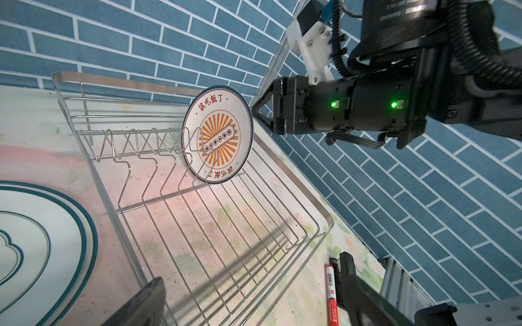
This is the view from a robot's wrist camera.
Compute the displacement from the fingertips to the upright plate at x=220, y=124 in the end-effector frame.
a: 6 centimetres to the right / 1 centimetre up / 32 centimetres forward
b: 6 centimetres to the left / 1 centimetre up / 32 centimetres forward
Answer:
b
